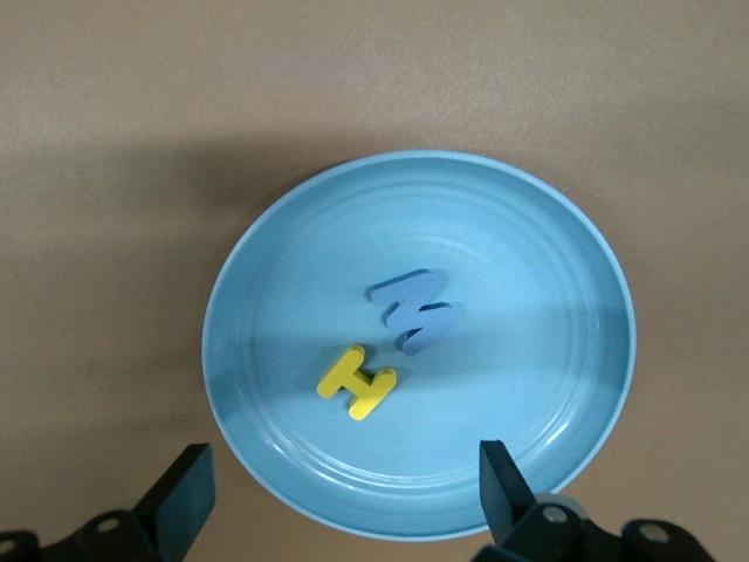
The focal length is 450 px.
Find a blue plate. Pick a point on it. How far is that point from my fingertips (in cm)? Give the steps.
Where the fingertips would meet: at (346, 447), depth ≈ 16.4 cm
Blue plate: at (269, 281), depth ≈ 21.0 cm
Ahead = object depth − fingertip depth = 21.0 − 16.4 = 4.6 cm
Right of the fingertips ≈ -3.9 cm
Down from the fingertips ≈ -6.0 cm
Total distance = √(ahead² + right² + down²) = √(4.6² + (-3.9)² + (-6.0)²) = 8.5 cm
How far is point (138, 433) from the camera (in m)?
0.24
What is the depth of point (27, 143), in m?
0.20
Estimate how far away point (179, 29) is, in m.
0.19
